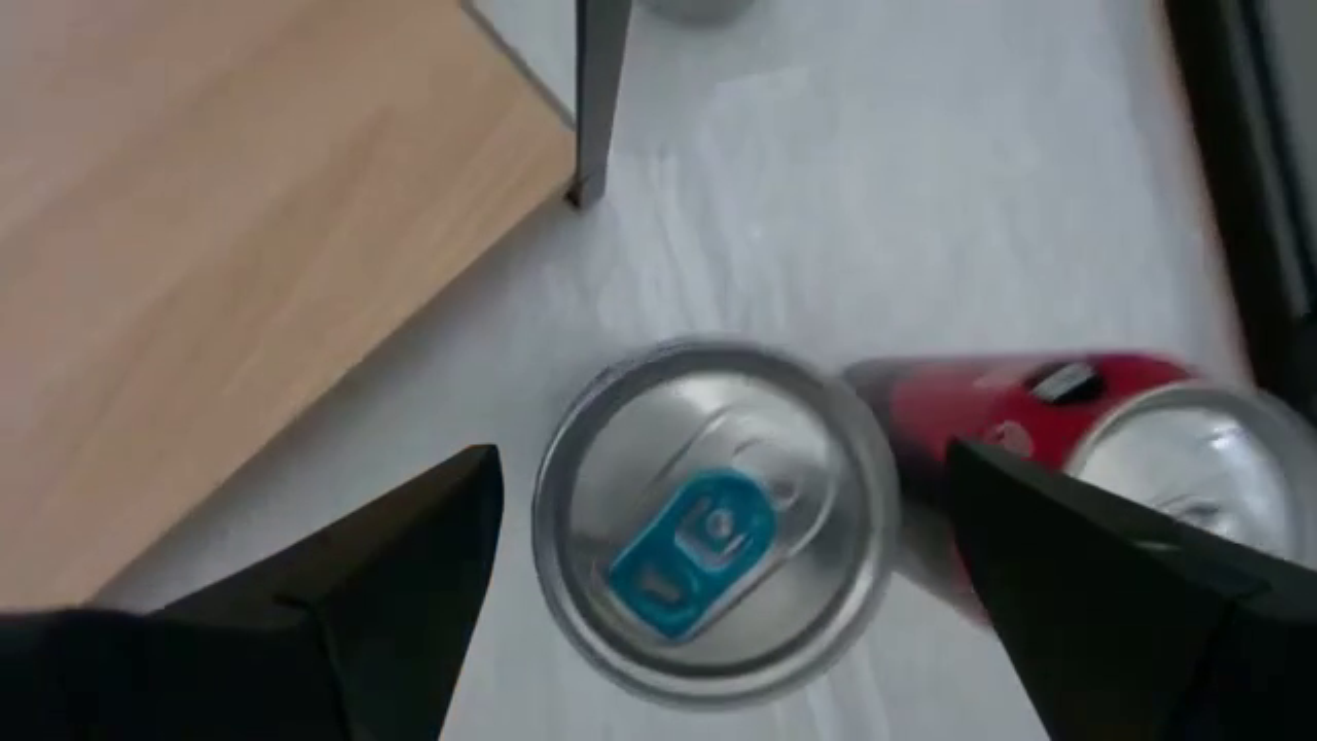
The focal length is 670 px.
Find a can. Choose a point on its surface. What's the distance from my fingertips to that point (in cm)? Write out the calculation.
Where the fingertips would meet: at (720, 486), depth ≈ 10.9 cm
Can: at (715, 515), depth ≈ 9.4 cm
Forward = object depth - fingertip depth = 9.4 - 10.9 = -1.5 cm
Right of the fingertips ≈ -0.2 cm
Down from the fingertips ≈ 0.2 cm
Straight-line distance = √(forward² + right² + down²) = √((-1.5)² + (-0.2)² + 0.2²) = 1.5 cm
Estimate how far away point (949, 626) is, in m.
0.237
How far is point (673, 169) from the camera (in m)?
0.226
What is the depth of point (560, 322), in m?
0.222
